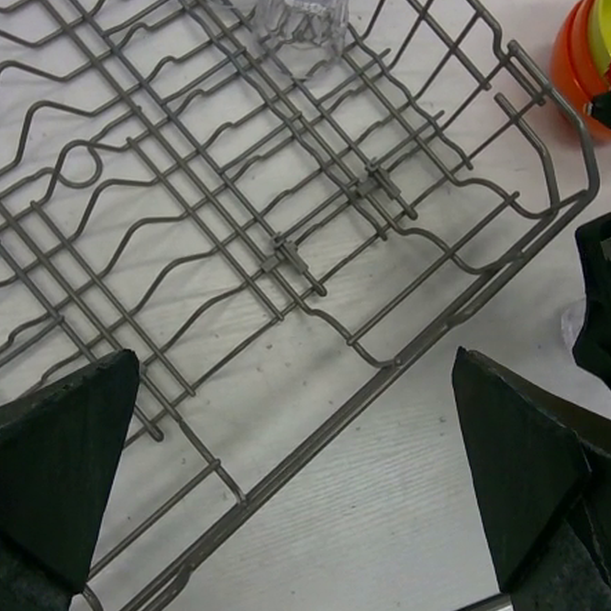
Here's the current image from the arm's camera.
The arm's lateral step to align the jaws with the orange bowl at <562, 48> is 17.4 centimeters right.
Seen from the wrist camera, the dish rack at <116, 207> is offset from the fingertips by 11.6 centimeters left.
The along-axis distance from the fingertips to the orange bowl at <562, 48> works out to 28.6 centimeters.
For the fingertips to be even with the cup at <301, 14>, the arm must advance 26.5 centimeters.
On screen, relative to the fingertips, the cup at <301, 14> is higher.
